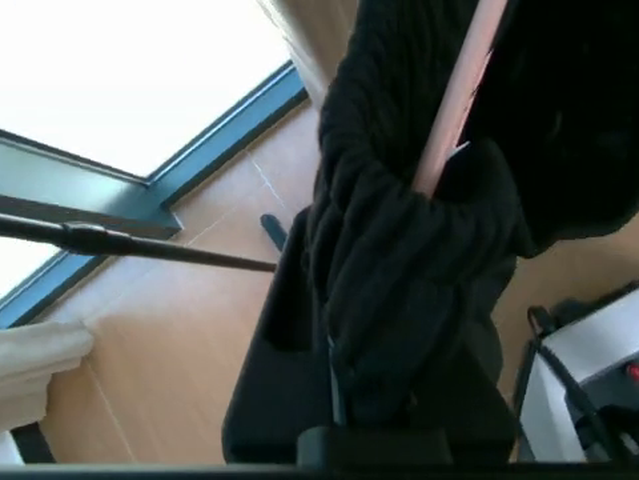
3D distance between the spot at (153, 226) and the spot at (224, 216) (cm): 20.1
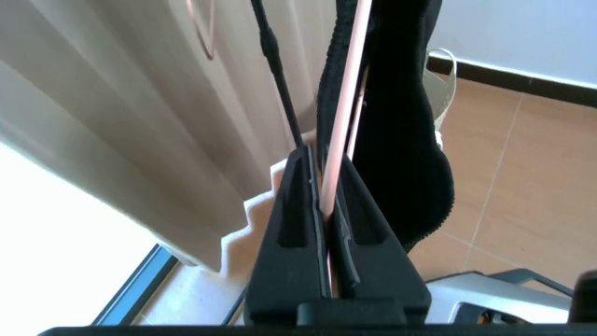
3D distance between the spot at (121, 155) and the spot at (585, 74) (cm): 168.6
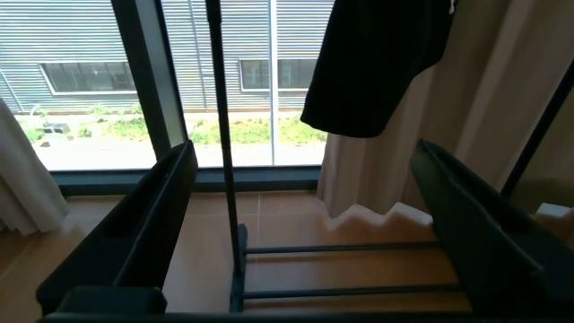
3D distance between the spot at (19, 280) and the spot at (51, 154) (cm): 79.6
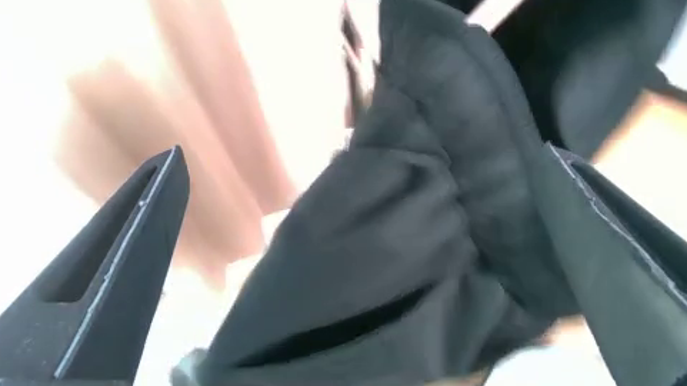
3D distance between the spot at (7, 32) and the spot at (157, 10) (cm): 22.7
